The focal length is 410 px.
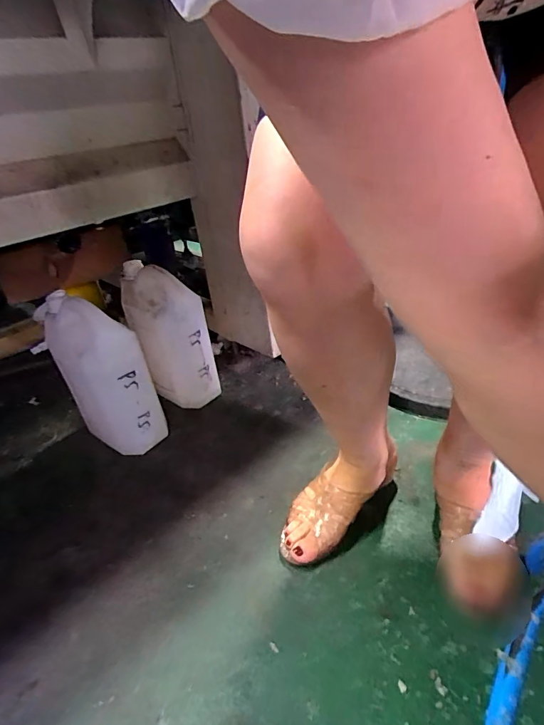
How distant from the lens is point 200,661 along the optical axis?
0.47 meters

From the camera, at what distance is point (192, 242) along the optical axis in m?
1.96

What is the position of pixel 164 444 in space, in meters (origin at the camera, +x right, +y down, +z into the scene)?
(-0.216, 0.164, 0.820)

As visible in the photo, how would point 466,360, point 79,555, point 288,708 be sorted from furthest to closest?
point 79,555, point 288,708, point 466,360

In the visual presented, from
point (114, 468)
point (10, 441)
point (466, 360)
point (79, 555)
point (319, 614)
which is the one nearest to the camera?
point (466, 360)

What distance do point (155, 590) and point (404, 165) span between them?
22.88 inches

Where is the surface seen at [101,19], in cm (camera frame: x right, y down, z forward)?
(-23.8, -47.9, 56.9)

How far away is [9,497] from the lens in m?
0.78

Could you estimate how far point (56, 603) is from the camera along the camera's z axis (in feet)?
1.85

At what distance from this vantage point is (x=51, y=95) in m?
0.59

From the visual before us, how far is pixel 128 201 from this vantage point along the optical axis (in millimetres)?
705

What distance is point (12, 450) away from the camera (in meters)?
0.91

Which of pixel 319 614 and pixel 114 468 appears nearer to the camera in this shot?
pixel 319 614

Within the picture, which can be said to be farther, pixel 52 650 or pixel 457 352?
pixel 52 650

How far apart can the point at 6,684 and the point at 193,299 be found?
0.62 m

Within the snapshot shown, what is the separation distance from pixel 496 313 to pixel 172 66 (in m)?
0.73

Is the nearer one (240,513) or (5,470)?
(240,513)

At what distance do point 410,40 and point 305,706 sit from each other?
0.55 metres

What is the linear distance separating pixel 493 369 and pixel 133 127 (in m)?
0.72

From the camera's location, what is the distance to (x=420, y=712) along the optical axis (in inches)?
16.09

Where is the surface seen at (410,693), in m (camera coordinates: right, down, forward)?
(0.143, 0.342, 0.422)

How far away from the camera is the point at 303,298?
330 mm
